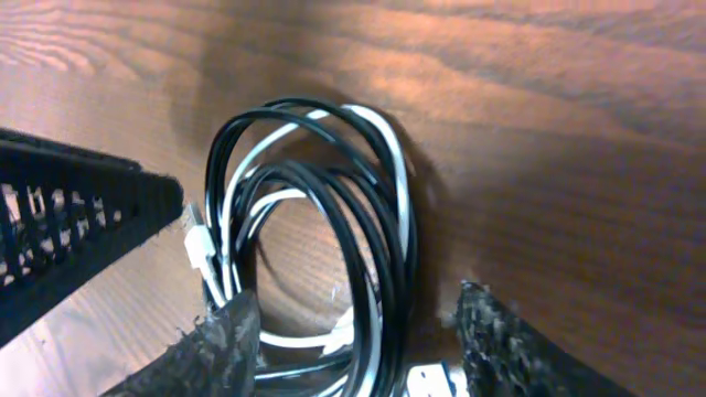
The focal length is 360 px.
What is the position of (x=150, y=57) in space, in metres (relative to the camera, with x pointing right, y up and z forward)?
(-0.126, 0.088, 0.225)

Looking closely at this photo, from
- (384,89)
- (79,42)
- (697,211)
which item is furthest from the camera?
(79,42)

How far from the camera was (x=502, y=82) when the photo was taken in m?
0.10

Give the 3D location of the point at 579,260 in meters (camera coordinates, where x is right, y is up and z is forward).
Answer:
(0.060, -0.017, 0.093)

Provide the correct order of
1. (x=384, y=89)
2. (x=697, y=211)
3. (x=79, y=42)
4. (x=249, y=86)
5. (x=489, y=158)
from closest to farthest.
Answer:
(x=697, y=211)
(x=489, y=158)
(x=384, y=89)
(x=249, y=86)
(x=79, y=42)

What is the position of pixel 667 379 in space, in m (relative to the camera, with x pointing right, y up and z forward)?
(0.074, -0.042, 0.082)

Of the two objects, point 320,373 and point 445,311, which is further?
point 320,373

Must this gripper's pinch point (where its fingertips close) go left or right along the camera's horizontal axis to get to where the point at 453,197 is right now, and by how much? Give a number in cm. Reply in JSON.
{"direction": "right", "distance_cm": 3.3}

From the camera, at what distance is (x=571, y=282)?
9.3cm

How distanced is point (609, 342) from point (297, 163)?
0.11 m

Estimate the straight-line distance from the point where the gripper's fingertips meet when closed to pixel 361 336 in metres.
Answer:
0.01

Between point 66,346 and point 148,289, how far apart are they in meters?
0.14

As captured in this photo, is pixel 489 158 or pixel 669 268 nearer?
pixel 669 268

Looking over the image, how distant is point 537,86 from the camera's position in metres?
0.10

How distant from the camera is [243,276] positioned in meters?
0.17

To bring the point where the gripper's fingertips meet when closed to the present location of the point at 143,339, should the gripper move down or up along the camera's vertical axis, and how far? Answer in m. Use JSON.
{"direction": "down", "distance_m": 0.053}

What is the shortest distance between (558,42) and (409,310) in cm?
8.9

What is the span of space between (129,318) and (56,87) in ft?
0.77

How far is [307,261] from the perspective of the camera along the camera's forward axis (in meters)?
0.14

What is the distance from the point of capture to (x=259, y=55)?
6.56 inches

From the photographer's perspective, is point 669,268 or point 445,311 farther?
point 445,311

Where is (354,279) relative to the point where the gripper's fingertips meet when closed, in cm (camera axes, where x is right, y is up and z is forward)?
(0.2, 1.0, 1.5)

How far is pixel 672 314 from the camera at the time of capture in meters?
0.08

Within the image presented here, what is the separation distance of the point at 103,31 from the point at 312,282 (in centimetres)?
26.6

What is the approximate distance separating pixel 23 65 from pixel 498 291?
50.9 centimetres

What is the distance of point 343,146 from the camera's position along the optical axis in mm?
127

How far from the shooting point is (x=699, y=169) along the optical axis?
3.17 inches
